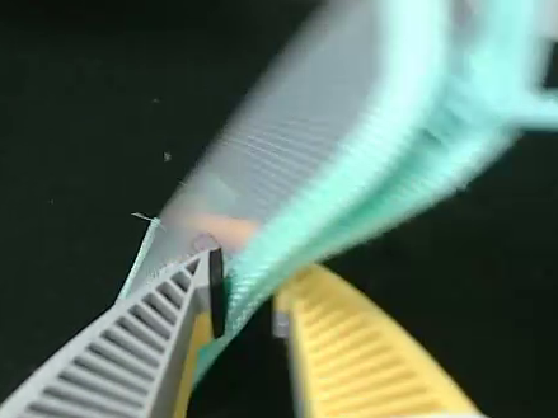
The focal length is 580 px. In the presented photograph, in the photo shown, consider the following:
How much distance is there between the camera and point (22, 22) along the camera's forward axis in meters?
0.370

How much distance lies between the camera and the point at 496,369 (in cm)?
31.5

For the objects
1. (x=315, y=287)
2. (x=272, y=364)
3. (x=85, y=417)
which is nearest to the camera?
(x=85, y=417)

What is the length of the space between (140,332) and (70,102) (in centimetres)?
27.2

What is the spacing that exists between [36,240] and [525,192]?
0.310m

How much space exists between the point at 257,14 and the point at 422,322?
0.851ft

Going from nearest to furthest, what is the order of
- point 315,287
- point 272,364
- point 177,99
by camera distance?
point 315,287 → point 272,364 → point 177,99

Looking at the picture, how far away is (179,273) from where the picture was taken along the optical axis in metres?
0.125

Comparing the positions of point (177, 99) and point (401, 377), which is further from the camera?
point (177, 99)

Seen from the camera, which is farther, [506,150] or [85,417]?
[506,150]

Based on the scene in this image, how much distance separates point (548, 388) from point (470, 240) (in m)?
0.090

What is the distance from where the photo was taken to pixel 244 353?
28.0 cm

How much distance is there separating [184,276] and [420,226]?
10.09 inches

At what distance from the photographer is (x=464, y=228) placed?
14.41 inches

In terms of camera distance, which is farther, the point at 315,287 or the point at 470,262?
the point at 470,262

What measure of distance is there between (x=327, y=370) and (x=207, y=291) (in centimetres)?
3.4

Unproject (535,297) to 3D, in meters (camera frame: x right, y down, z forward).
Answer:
(0.149, 0.051, 0.349)

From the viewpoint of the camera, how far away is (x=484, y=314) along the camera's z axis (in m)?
0.333

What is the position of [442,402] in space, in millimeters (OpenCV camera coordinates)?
(24, 28, 89)

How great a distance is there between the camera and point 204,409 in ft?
0.859

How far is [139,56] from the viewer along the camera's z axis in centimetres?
38.0

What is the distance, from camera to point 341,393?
9.2 centimetres

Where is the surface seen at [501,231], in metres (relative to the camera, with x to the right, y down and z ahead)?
(0.139, 0.014, 0.373)
